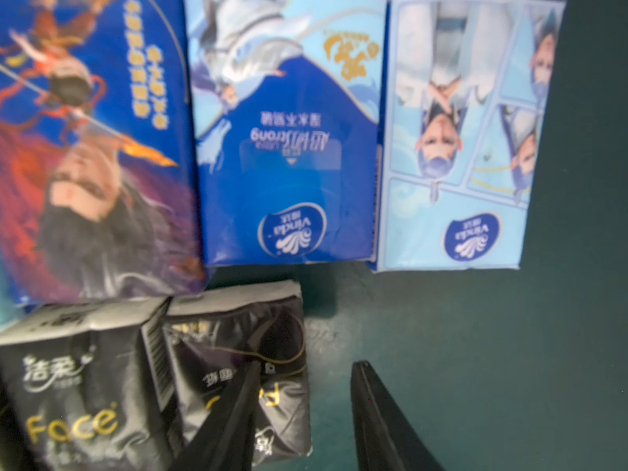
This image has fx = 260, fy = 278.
(1) Looking at this photo, what's the depth of the surface at [270, 166]? Roughly is fine.
Solution: Looking through the camera, the surface at [270, 166] is about 7 cm away.
(2) I'd like the distance from the camera to the surface at [420, 108]. Roughly is fine.
Solution: In camera coordinates, the surface at [420, 108] has a depth of 8 cm.
(3) Depth reading at the surface at [312, 156]? Roughly is fine.
Solution: The picture puts the surface at [312, 156] at a depth of 7 cm.
(4) Along the viewing direction, how far away is the surface at [391, 305]? Roughly is fine.
Solution: The distance between the camera and the surface at [391, 305] comes out to 12 cm.
(5) Say the depth of the surface at [255, 261]. Roughly is fine.
Solution: Looking through the camera, the surface at [255, 261] is about 8 cm away.
(6) what is distance between the surface at [391, 305] and the surface at [376, 163]
Roughly is fine.
Solution: A string stretched from the surface at [391, 305] to the surface at [376, 163] would measure 7 cm.
